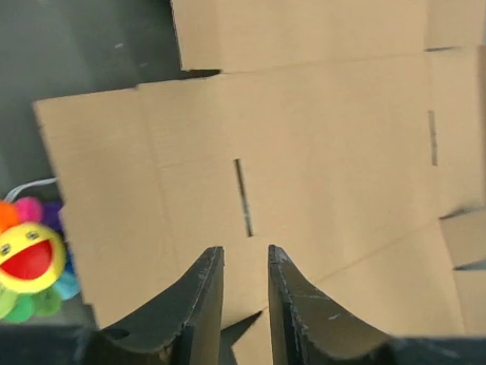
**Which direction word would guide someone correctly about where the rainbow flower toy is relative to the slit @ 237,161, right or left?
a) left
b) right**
a) left

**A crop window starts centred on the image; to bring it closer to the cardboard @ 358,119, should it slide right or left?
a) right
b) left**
a) right

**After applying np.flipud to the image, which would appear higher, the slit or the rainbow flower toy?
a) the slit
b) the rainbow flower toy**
b) the rainbow flower toy

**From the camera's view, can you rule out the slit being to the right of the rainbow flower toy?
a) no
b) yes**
a) no

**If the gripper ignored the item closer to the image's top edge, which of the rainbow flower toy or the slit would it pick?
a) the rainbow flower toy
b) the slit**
a) the rainbow flower toy

